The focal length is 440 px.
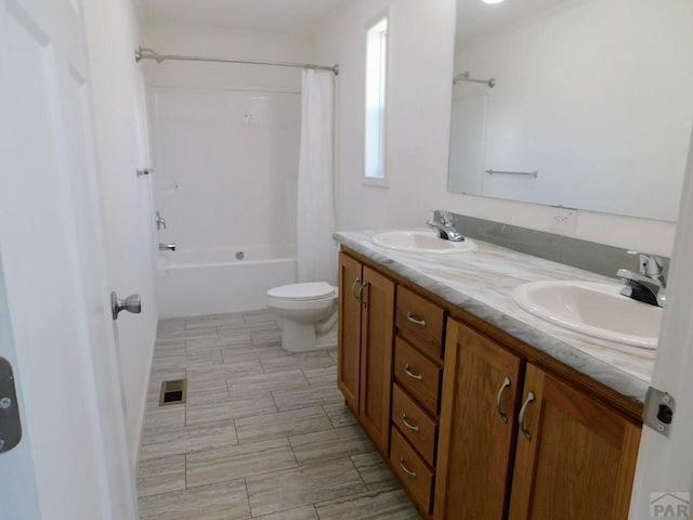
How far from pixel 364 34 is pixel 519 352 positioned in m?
2.53

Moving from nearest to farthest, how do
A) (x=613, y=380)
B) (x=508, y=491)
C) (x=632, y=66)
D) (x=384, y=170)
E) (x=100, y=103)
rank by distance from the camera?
(x=613, y=380), (x=508, y=491), (x=632, y=66), (x=100, y=103), (x=384, y=170)

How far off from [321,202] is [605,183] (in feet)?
8.00

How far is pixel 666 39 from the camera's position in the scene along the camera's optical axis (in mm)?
1229

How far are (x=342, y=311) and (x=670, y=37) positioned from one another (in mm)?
1614

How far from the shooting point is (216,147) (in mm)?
4266

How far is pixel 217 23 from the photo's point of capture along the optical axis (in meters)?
3.73

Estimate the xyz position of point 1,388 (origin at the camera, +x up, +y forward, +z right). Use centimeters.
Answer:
(-13, 45, -35)

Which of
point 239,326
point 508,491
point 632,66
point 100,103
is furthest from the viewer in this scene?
point 239,326

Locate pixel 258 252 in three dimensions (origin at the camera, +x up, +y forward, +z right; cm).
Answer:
(7, 451, -90)

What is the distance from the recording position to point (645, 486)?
1.79ft

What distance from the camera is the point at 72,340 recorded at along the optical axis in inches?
28.4

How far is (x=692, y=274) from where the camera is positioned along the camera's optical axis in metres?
0.47

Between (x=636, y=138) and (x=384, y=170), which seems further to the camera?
(x=384, y=170)

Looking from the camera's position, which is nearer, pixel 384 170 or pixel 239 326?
pixel 384 170

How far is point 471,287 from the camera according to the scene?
1262 millimetres

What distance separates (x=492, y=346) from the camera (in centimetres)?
110

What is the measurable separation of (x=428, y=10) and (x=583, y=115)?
117 cm

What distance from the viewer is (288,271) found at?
13.2ft

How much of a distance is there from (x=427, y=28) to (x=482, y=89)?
55 cm

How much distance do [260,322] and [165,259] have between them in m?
1.04

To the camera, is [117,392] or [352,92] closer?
[117,392]

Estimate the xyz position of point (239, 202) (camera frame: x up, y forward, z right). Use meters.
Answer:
(0.57, 4.39, -1.06)
